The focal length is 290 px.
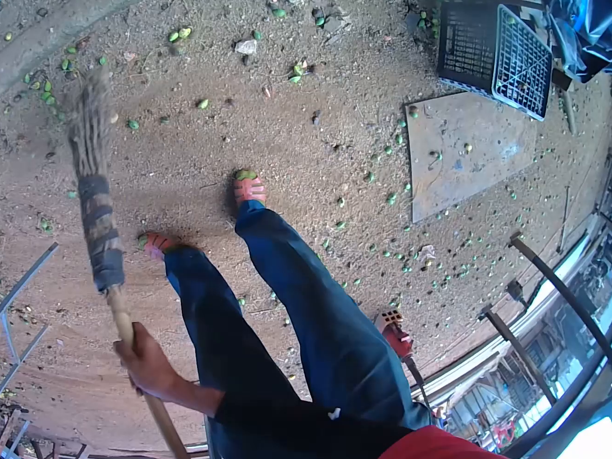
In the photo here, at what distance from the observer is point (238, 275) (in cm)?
109.0

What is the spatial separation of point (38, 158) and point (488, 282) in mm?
2729

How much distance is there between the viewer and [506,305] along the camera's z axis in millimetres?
2573

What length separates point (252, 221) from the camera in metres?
0.830

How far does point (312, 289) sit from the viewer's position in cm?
56.6

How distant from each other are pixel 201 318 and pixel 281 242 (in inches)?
11.20

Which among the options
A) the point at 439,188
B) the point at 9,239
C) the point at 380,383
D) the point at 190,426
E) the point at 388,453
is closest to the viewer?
the point at 388,453

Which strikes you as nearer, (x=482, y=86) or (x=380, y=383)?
(x=380, y=383)

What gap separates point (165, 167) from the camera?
0.776 meters

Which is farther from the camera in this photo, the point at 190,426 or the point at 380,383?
the point at 190,426

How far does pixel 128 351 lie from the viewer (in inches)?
12.51

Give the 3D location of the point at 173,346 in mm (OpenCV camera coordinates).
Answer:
(-636, 577, 1194)

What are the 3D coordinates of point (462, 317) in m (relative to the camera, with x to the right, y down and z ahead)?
(1.374, 0.721, 2.092)

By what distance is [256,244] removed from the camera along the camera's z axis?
76.2 cm

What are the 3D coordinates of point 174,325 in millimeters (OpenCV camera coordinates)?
(-575, 429, 1113)

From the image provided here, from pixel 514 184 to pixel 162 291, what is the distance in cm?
199.2

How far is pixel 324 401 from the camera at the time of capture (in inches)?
17.53

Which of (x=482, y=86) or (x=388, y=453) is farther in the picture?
(x=482, y=86)

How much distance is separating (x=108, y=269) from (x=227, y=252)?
2.148 feet

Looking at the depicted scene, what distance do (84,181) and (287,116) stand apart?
24.10 inches

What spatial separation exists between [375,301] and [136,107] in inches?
54.57

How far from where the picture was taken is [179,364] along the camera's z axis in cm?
130.6

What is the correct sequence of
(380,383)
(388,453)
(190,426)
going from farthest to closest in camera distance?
(190,426), (380,383), (388,453)
